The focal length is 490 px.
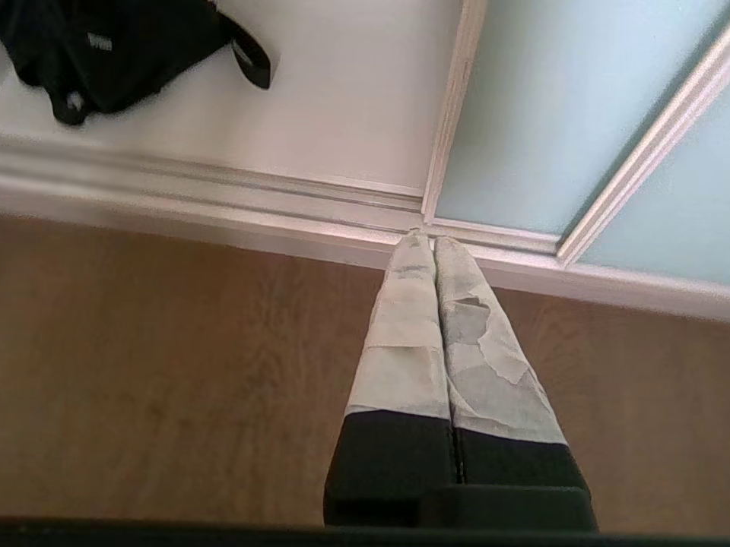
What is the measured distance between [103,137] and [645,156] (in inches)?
29.80

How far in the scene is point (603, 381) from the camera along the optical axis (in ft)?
2.32

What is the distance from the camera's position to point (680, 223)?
0.56 meters

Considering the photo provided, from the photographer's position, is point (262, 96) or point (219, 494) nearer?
point (219, 494)

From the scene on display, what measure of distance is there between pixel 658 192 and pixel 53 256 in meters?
0.84

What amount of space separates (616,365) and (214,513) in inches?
23.57

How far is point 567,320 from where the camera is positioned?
29.29 inches

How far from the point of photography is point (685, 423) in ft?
2.27

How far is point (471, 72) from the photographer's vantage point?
463 mm

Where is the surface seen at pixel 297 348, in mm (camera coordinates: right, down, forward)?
(-97, 109, 716)

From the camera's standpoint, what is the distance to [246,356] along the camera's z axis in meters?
0.71

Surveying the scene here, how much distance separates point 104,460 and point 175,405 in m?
0.11

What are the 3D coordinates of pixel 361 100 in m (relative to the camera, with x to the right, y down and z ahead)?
(-0.005, -0.287, 0.812)

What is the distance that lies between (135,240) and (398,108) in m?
0.47

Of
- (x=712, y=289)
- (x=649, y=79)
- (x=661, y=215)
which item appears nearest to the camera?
(x=649, y=79)

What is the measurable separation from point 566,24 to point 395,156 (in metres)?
0.39

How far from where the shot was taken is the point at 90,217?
0.78 metres

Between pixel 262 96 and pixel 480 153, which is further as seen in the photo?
pixel 262 96

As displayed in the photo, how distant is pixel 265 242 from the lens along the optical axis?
0.76m

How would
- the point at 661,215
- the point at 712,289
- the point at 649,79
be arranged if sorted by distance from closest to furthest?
the point at 649,79, the point at 661,215, the point at 712,289

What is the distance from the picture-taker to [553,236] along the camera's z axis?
2.303ft

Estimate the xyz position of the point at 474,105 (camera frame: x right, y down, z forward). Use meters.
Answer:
(0.113, -0.174, 0.502)
